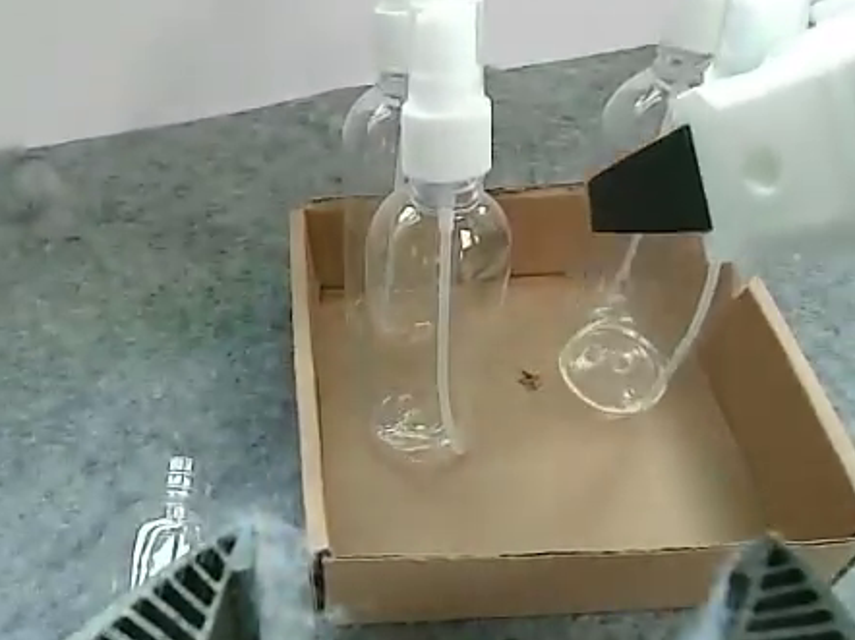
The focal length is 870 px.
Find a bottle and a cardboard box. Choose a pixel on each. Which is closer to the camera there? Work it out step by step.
Bottle: at (442, 240), depth ~ 23.6 cm
Cardboard box: at (579, 511), depth ~ 28.2 cm
Compare the depths: 23.6 < 28.2
Closer: bottle
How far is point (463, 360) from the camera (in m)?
0.270
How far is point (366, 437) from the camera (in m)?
0.305
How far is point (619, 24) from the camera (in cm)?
45.5
